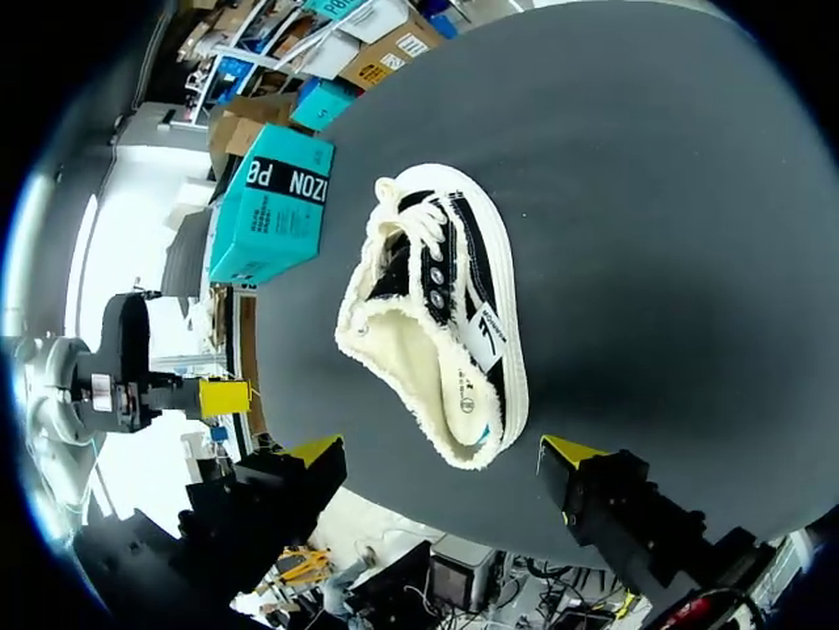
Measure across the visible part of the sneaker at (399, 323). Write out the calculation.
Real size ≈ 13.6 cm
Opposite edges: (335, 331), (516, 309)
Size in the image = √((516 − 335)² + (331 − 309)²) = 182 px
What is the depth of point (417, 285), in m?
0.149
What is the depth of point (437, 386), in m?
0.223
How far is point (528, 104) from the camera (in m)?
0.194
